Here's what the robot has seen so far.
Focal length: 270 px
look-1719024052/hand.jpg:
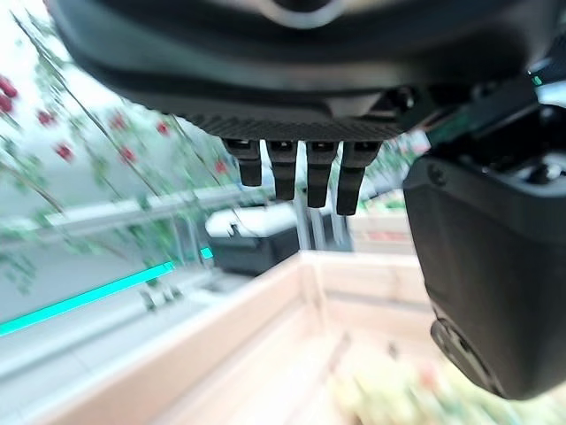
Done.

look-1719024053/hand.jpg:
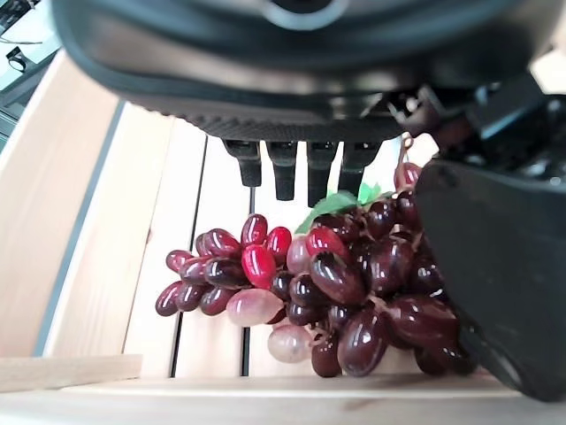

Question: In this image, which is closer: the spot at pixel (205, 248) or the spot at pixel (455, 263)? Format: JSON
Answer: {"estimate": "spot at pixel (455, 263)"}

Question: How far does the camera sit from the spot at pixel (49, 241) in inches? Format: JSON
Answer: {"estimate_in": 8.2}

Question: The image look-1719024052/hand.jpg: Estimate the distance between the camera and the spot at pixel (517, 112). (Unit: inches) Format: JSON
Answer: {"estimate_in": 2.0}

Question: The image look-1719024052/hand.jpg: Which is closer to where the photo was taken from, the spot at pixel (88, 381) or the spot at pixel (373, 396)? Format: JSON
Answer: {"estimate": "spot at pixel (88, 381)"}

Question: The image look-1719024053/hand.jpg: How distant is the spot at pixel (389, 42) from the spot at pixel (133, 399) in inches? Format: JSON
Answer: {"estimate_in": 5.9}

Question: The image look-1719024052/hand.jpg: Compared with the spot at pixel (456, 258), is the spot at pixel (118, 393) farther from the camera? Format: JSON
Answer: {"estimate": true}

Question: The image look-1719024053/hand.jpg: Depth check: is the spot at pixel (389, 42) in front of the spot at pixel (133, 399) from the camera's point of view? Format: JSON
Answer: {"estimate": true}

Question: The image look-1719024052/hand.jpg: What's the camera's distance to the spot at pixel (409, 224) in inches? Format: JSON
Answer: {"estimate_in": 3.2}

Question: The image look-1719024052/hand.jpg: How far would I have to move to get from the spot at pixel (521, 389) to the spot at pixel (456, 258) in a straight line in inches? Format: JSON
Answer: {"estimate_in": 1.8}

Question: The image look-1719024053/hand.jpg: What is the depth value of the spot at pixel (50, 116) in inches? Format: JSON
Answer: {"estimate_in": 8.9}

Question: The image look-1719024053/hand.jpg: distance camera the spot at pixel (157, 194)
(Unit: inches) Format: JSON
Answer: {"estimate_in": 10.7}

